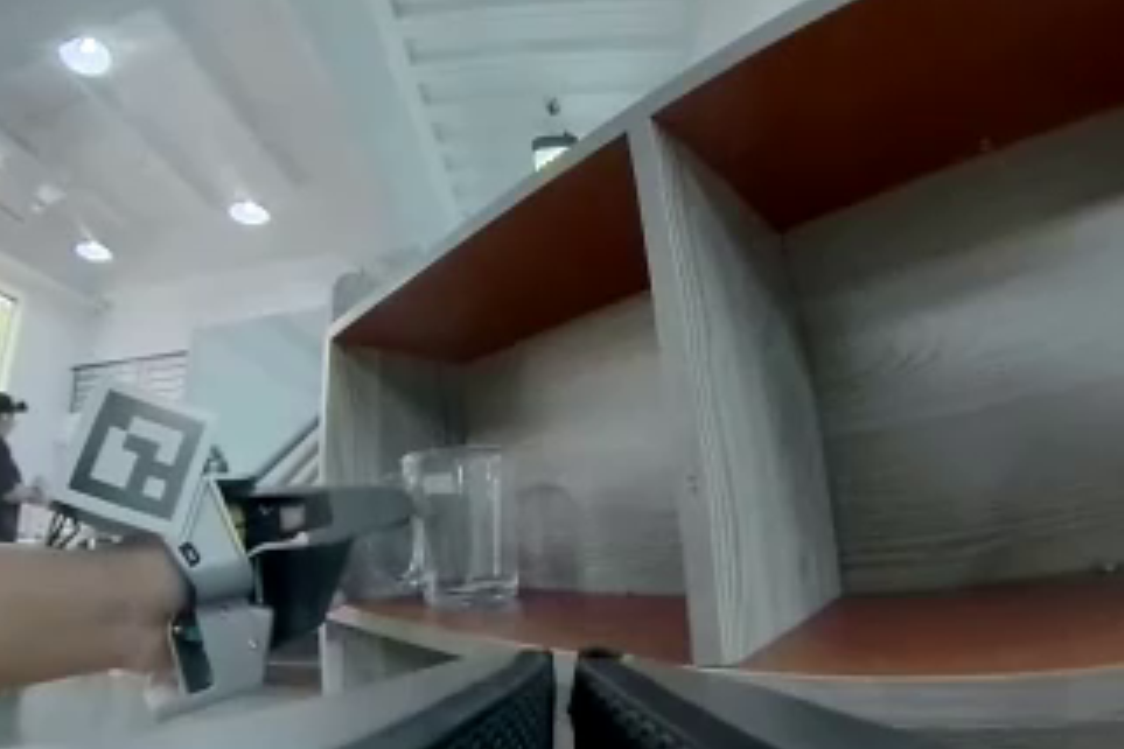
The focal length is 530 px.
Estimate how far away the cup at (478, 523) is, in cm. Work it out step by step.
Real span ≈ 6.2 cm
Edges: (418, 527), (512, 521)
Apparent span = √((512 − 418)² + (527 − 521)²) = 94 px
Depth = focal length × real span / apparent span = 530 × 6.2 / 94 = 35.0 cm
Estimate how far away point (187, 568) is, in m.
0.21
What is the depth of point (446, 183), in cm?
257.0
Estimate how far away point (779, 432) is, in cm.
21.8
